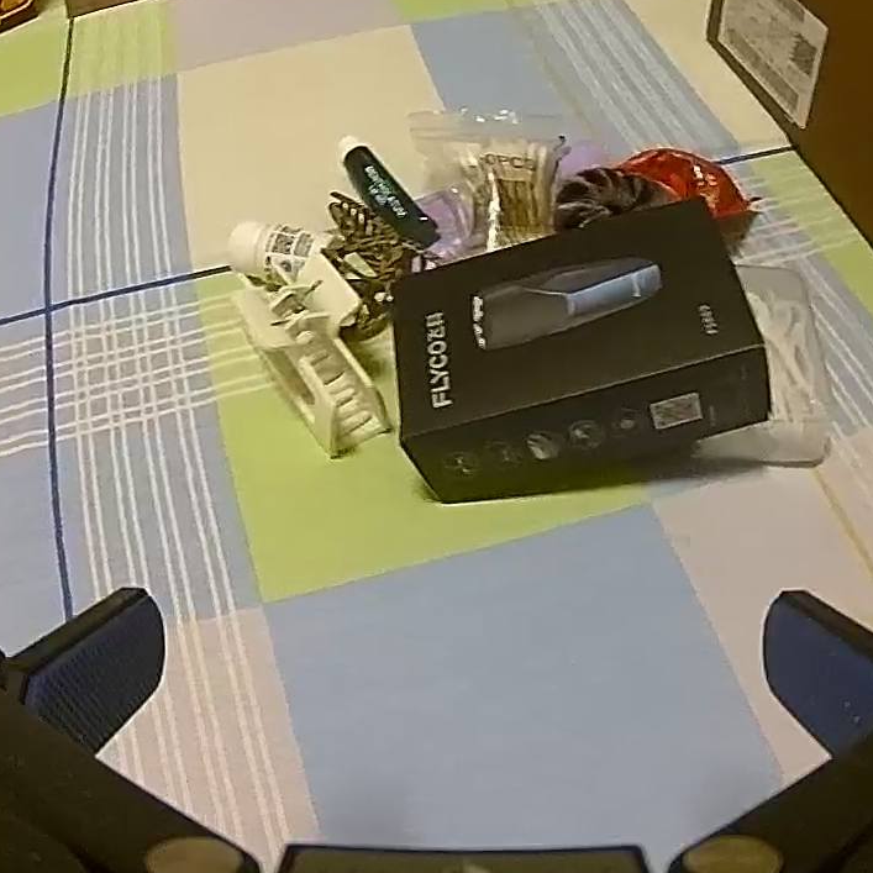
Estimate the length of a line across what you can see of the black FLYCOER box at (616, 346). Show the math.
Physical size ≈ 11.9 cm
Edges: (400, 410), (749, 307)
Size in the image = √((749 − 400)² + (410 − 307)²) = 364 px
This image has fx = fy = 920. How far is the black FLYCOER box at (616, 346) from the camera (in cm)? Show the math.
Depth = focal length × physical size ÷ size in the image = 920 × 11.9 ÷ 364 = 30.1 cm
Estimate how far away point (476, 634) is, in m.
0.295
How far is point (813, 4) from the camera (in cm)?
40.1
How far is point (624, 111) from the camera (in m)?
0.471
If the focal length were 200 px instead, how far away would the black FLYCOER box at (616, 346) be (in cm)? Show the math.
Depth = focal length × physical size ÷ size in the image = 200 × 11.9 ÷ 364 = 6.5 cm
